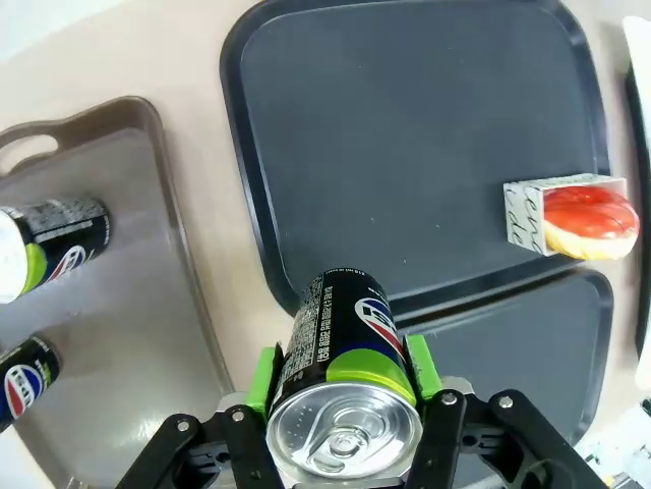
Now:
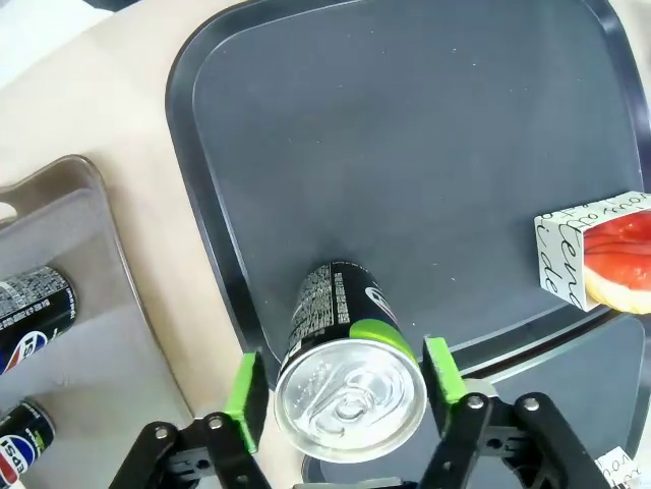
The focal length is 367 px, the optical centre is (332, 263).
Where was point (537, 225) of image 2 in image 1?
[506, 189]
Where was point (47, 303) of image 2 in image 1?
[90, 223]
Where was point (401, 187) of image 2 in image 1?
[402, 150]
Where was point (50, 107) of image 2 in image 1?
[102, 56]
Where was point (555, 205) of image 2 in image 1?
[520, 175]
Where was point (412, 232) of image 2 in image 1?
[408, 186]
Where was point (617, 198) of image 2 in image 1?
[573, 176]
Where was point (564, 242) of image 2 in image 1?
[527, 200]
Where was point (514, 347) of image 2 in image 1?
[482, 290]
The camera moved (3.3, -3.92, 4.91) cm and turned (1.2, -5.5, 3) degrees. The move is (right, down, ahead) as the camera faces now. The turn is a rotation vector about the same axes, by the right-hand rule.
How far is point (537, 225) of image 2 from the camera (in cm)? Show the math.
In image 1: (506, 189)
Lens distortion: too large to triangulate
Depth: about 22.0 cm
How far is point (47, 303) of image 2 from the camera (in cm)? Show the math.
In image 1: (90, 223)
Lens distortion: too large to triangulate
Depth: about 18.3 cm
